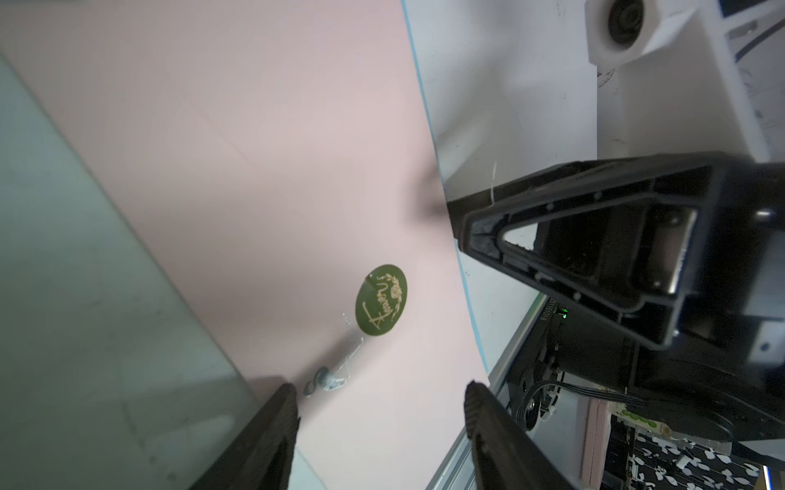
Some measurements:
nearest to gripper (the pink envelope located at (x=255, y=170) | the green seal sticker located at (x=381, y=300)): green seal sticker
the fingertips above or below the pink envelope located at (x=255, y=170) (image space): below
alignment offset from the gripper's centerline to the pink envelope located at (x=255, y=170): left 39 mm, up 69 mm
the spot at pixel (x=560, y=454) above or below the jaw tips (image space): below
